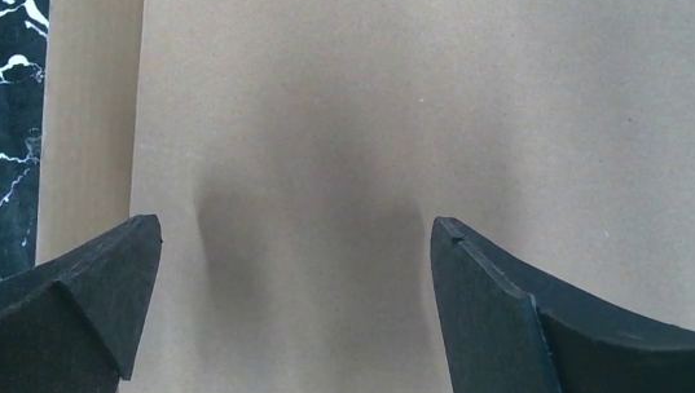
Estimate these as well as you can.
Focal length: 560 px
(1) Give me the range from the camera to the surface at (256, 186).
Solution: about 173 mm
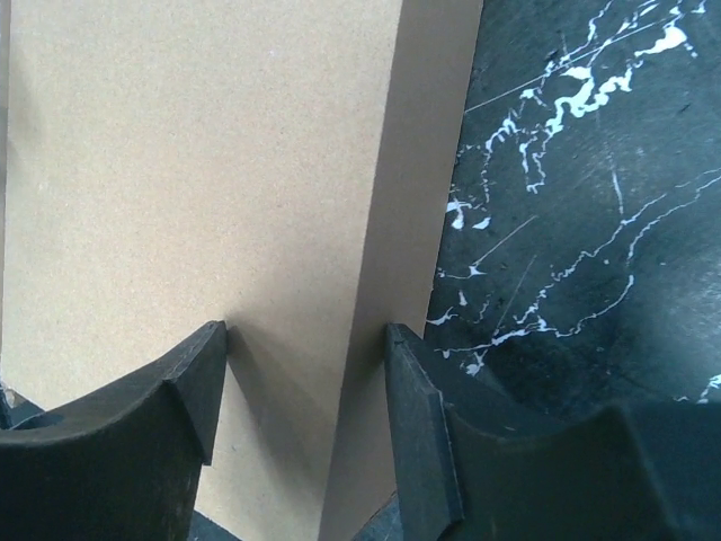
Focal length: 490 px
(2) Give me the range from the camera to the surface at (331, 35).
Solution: about 124 mm
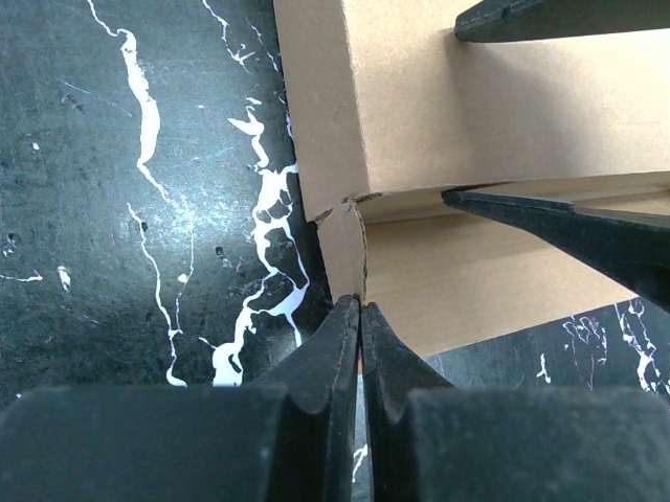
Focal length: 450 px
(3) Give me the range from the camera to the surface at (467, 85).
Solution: about 147 mm
